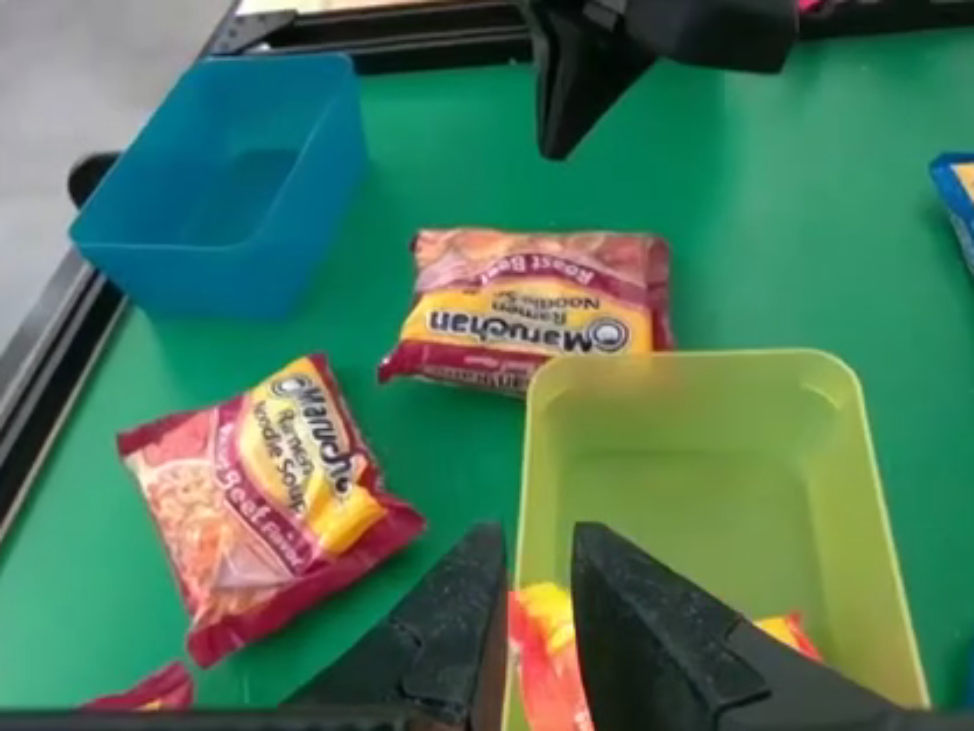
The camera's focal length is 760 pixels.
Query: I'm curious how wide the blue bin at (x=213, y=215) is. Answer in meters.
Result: 0.204 m.
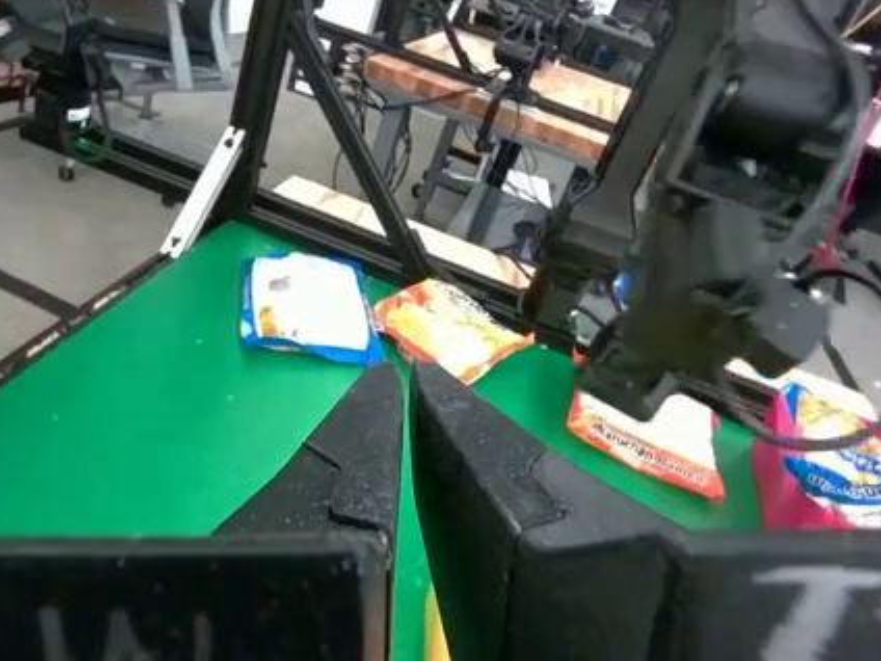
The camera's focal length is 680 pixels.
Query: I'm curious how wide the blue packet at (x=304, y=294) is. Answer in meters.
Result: 0.116 m.
